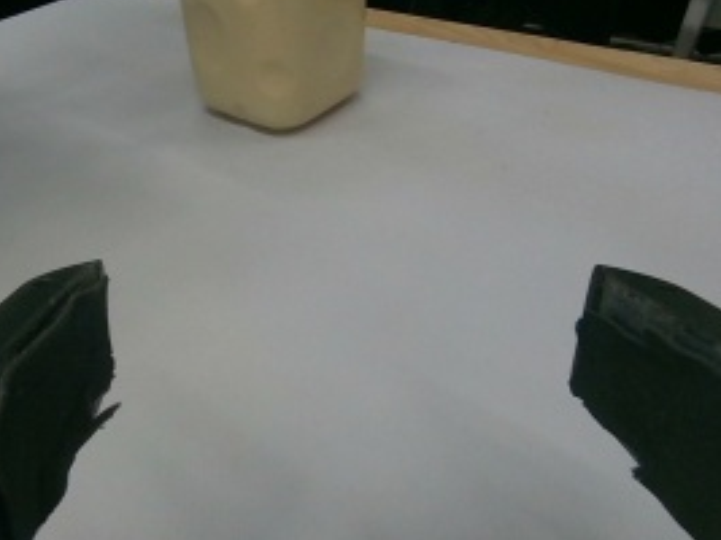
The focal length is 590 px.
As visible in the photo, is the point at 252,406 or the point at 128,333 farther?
the point at 128,333

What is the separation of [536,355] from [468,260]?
52 millimetres

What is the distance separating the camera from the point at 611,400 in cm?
9.0

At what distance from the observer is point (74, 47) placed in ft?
1.478

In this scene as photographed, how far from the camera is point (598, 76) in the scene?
0.382 metres

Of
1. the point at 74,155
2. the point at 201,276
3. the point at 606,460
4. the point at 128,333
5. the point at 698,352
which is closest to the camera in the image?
the point at 698,352

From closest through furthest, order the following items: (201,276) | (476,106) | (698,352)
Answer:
(698,352) → (201,276) → (476,106)

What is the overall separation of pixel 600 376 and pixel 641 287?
1.5 cm

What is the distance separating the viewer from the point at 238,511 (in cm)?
16.2

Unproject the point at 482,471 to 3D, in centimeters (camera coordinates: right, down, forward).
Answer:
(3.4, 5.7, 17.4)

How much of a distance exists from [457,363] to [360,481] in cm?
5.5

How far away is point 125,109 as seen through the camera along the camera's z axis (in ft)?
1.183

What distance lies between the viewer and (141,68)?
413 millimetres

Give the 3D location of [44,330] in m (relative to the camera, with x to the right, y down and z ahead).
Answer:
(-0.040, 0.008, 0.069)

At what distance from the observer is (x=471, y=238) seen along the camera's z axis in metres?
0.257

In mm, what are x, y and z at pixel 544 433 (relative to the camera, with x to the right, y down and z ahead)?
(54, 49, 184)

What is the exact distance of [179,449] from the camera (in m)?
0.176

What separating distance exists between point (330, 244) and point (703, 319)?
184 mm

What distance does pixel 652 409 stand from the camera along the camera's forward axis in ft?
0.271

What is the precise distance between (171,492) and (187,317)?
7.2cm

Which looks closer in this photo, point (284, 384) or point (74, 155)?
point (284, 384)

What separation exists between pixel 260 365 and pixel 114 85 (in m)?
0.285
